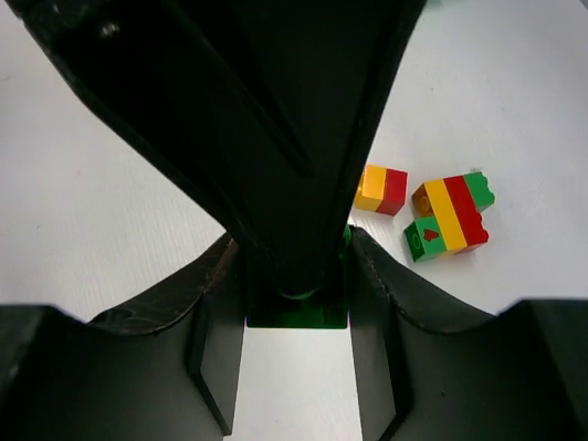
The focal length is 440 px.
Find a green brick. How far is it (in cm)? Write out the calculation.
Pixel: (427, 247)
Edge pixels: (417, 219), (431, 258)
Size in pixels = √((431 - 417)² + (258 - 219)²) = 41 px
True size ≈ 3.3 cm
Depth = focal length × true size / size in pixels = 440 × 3.3 / 41 = 35.4 cm
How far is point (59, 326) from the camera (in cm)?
3.9
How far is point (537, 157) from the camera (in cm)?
43.8
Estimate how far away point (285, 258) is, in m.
0.11
